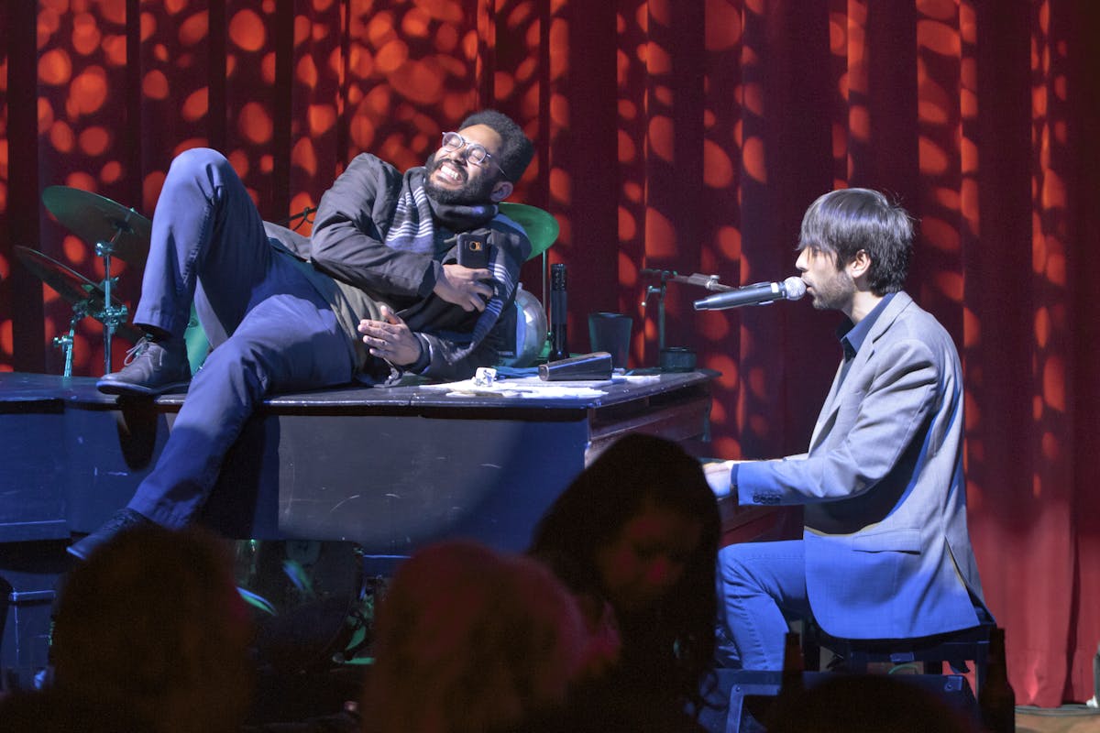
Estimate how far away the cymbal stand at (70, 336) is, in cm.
610.2
